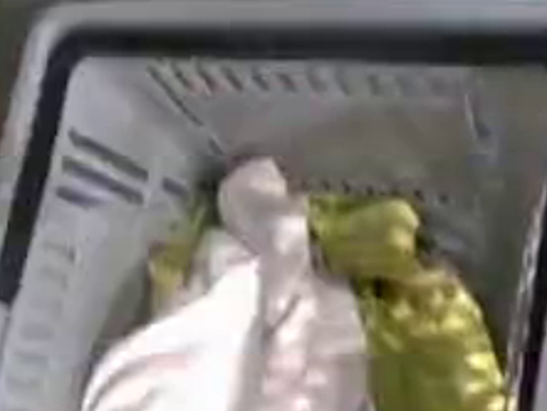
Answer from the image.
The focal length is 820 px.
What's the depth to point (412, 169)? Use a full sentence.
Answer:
Measured from the camera, point (412, 169) is 20.6 inches away.
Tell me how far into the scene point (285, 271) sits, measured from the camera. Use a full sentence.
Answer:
The z-distance from the camera to point (285, 271) is 20.9 inches.
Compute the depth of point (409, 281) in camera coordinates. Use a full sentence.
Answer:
The distance from the camera to point (409, 281) is 21.5 inches.
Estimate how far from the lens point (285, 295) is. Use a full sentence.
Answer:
Relative to the camera, point (285, 295) sits at a depth of 20.7 inches.
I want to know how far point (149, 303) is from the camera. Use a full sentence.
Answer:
Looking through the camera, point (149, 303) is about 22.1 inches away.
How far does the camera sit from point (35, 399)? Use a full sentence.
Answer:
From the viewpoint of this photo, point (35, 399) is 18.0 inches away.
